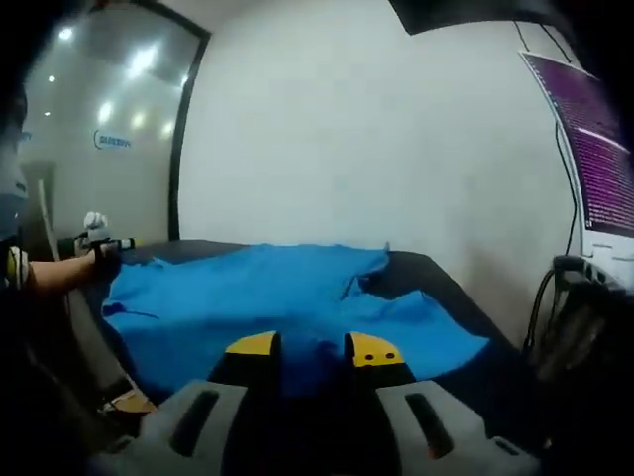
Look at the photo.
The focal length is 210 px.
the point at (471, 240) z-depth: 41.5 centimetres
the point at (237, 127) z-depth: 59.6 centimetres
the point at (363, 95) distance from viewpoint: 46.0 centimetres
the point at (444, 161) depth estimate: 41.5 centimetres
camera range gap the point at (163, 146) over the point at (236, 360): 69.9 centimetres
distance the point at (298, 165) to the point at (163, 146): 80.3 centimetres
